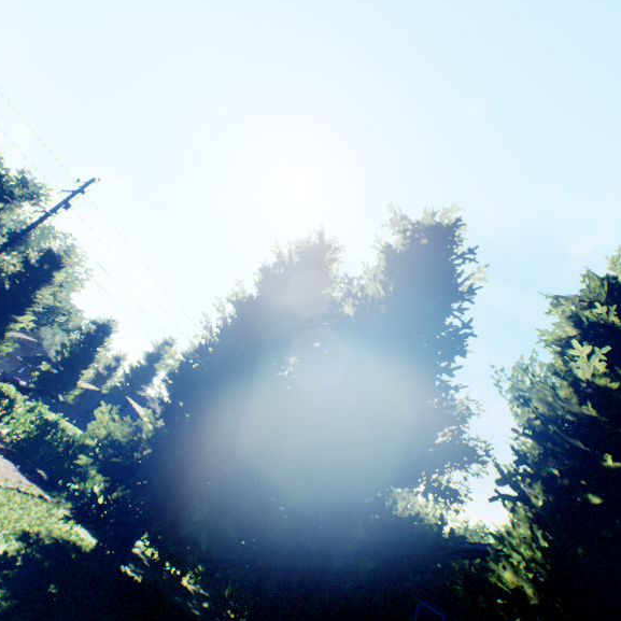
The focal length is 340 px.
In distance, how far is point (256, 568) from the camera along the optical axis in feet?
18.5

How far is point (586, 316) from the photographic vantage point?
8055mm

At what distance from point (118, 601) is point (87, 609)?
1070 millimetres

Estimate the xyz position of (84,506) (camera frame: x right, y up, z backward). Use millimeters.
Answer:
(-4982, -4331, -7495)

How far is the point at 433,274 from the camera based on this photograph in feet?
33.9

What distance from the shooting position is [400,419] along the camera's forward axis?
7441 mm

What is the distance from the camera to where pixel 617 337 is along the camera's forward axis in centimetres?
757

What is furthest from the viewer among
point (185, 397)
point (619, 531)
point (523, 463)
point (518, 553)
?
point (185, 397)

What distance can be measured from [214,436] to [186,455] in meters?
2.08

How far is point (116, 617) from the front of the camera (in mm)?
6160

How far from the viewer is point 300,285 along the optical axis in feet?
40.8

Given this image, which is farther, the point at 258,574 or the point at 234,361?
the point at 234,361

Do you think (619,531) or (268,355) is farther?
(268,355)

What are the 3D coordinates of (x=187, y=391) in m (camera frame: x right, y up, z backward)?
(-3.42, -2.27, -9.57)

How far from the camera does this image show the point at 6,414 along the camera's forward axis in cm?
1541

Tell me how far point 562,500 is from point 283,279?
9.62 m

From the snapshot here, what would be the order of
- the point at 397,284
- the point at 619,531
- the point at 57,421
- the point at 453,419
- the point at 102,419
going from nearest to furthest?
1. the point at 619,531
2. the point at 102,419
3. the point at 397,284
4. the point at 57,421
5. the point at 453,419

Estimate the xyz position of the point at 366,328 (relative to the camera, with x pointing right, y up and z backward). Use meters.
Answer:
(1.45, -0.49, -8.86)

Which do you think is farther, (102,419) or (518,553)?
(102,419)

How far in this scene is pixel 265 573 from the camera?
18.5 ft

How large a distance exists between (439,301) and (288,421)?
18.3 feet

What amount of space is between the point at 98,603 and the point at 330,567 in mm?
4414

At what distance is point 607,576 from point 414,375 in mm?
4429
